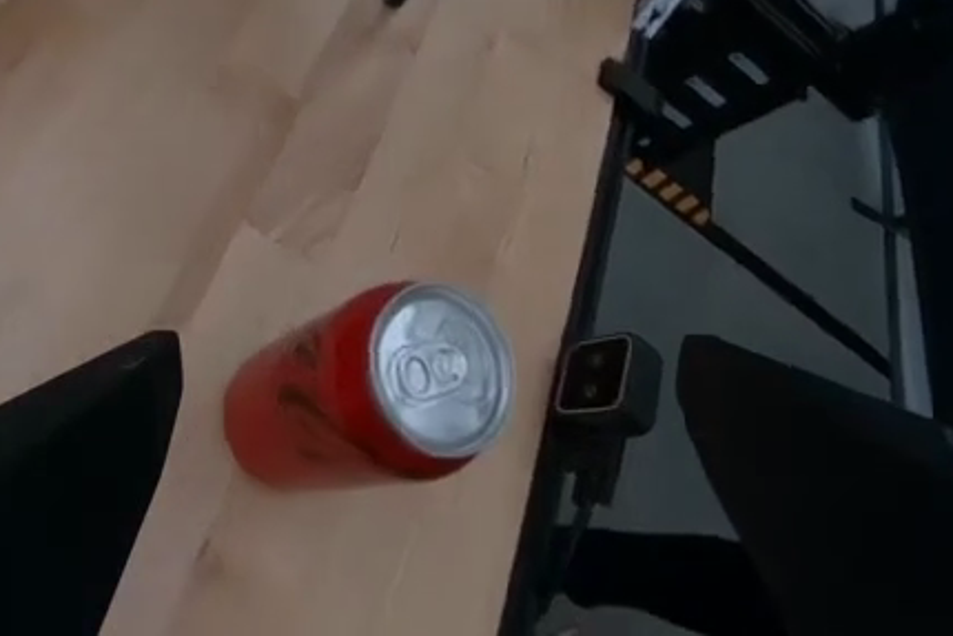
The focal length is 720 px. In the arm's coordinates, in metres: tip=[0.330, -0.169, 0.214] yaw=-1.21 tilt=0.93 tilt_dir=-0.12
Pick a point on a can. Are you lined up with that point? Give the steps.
Can: pixel (369, 402)
Spot straight below the gripper: (107, 497)
Error right in the picture ≈ 0.044 m
Error up in the picture ≈ 0.018 m
Picture right, in the arm's axes = (cos(yaw), sin(yaw)) = (cos(-1.21), sin(-1.21)) = (0.353, -0.936)
Picture up, in the arm's axes = (-sin(yaw), cos(yaw)) = (0.936, 0.353)
Move = error right × picture right + error up × picture up = 0.044 × (0.353, -0.936) + 0.018 × (0.936, 0.353) = (0.032, -0.035) m
Goal = tip + move = (0.330, -0.169) + (0.032, -0.035) = (0.362, -0.204) m
Length of the move = √(0.032² + (-0.035)²) = 0.047 m
Lined up (within 0.02 m)? 0.047 ≥ 0.02, so no
